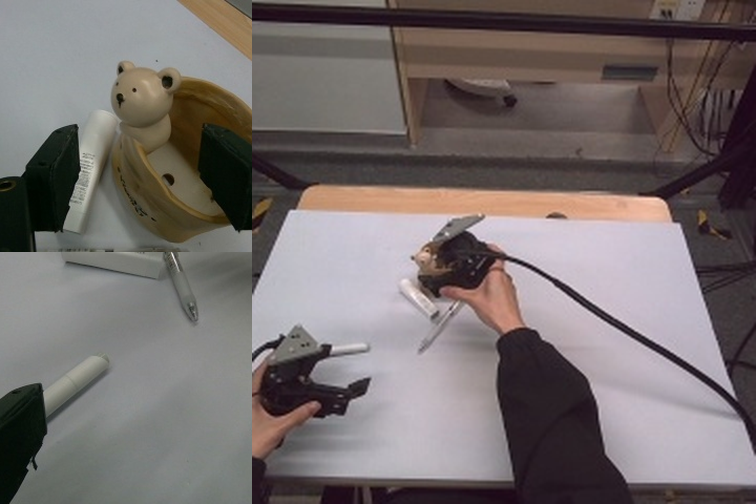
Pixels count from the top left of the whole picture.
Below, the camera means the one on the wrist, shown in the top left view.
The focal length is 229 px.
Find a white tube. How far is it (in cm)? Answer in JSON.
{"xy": [92, 162], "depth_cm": 15.9}
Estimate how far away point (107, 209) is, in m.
0.164
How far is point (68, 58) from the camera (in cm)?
24.2
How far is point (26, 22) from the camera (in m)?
0.271
